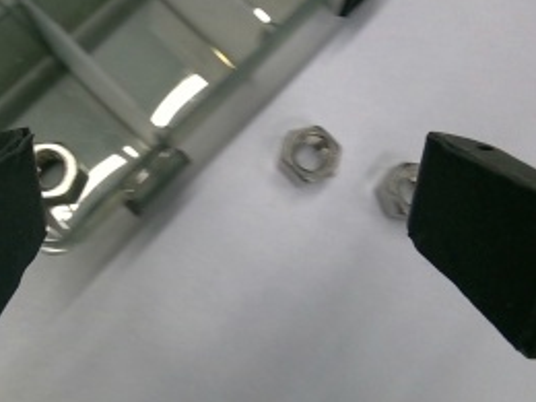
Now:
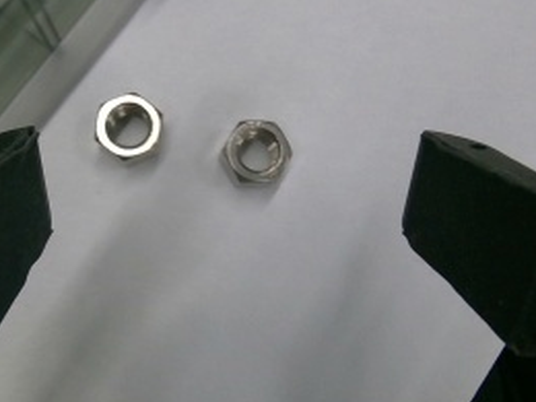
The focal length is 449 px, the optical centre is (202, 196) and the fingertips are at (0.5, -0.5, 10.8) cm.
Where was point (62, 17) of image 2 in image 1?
[266, 55]
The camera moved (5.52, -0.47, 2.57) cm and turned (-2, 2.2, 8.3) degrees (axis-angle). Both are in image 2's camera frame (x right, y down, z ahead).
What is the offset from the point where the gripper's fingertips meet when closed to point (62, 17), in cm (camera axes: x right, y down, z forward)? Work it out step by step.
Same point in image 1: (266, 55)
Lens distortion: small
Corrected for the turn = (266, 55) rotated by (2, -2.2, -8.3) degrees = (227, 32)
Shift in x = 227 − 62 = 165 px
Pixels from centre = 227 − 202 = 25 px
Depth = (focal length × move right − pixels from centre × move ahead) ÷ shift = (449 × 5.52 − 25 × 2.57) ÷ 165 = (2478.48 − 64.25) ÷ 165 = 2414.23 ÷ 165 = 14.6 cm
Right of the camera = (x − centre x) × depth ÷ focal length = (62 − 202) × 14.6 ÷ 449 = -4.6 cm
Down from the camera = (y − centre y) × depth ÷ focal length = (17 − 196) × 14.6 ÷ 449 = -5.8 cm
From the fingertips = (right, down, depth) − fingertips = (-4.6, -5.8, 14.6) − (0.5, -0.5, 10.8) = (-5.1, -5.3, 3.8) cm
Between the fingers? no
